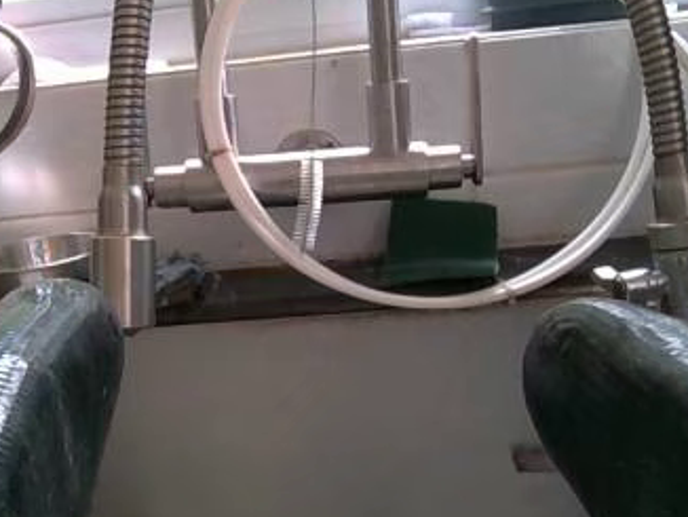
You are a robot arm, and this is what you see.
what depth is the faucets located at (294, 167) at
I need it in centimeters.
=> 45.1 cm
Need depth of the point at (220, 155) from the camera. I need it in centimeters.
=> 44.3 cm
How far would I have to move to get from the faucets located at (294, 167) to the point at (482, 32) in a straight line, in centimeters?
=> 16.5 cm
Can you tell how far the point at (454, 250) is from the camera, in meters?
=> 0.480 m
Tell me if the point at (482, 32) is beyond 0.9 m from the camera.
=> no
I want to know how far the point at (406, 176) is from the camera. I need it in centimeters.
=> 45.7 cm
